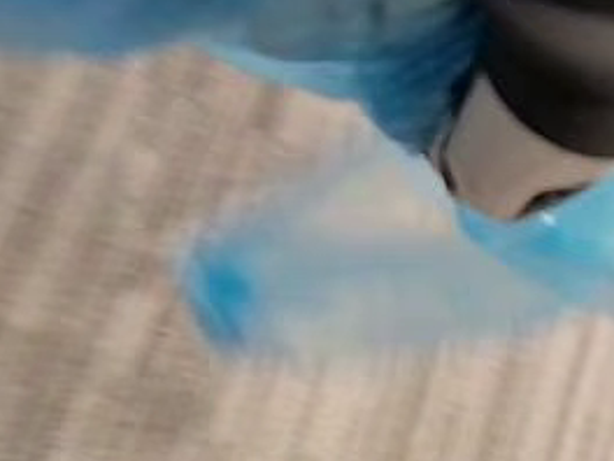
- Judging by depth only, is the point at 563,362 nearer to the viewer than the point at 12,438?
- no
- From where this photo was taken, how far away is the point at 182,345?
- 66.5 cm
- Need depth of the point at 524,157 from the camera.
- 7.2 cm
- whats closer to the camera the point at 605,136 or the point at 403,133
- the point at 605,136
